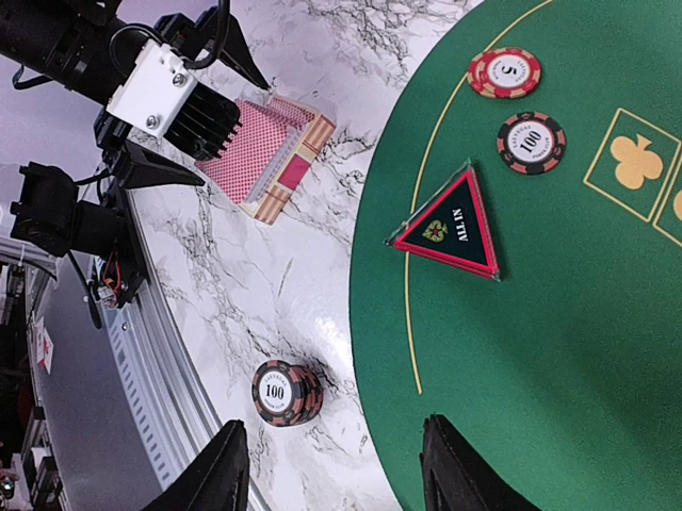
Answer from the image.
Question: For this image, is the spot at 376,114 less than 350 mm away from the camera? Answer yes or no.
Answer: yes

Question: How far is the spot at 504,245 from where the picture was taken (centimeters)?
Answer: Estimated at 18.0 cm.

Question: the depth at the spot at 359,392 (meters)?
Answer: Close to 0.205 m.

